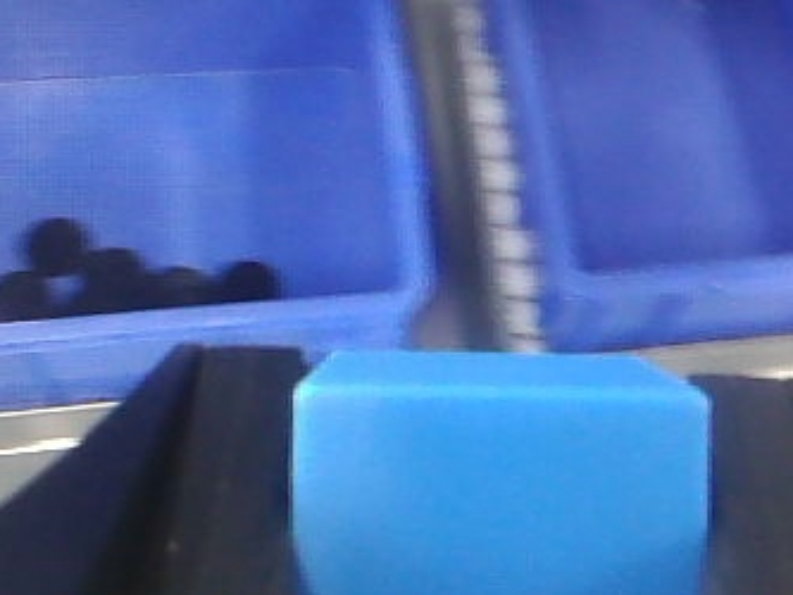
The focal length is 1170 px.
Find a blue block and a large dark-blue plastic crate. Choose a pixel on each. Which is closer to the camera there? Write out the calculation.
Blue block: pixel (501, 508), depth: about 9.7 cm
Large dark-blue plastic crate: pixel (205, 103), depth: about 106.2 cm
Comparison: 9.7 < 106.2
Answer: blue block
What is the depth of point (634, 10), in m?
1.177
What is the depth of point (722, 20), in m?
1.166
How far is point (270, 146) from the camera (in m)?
1.048
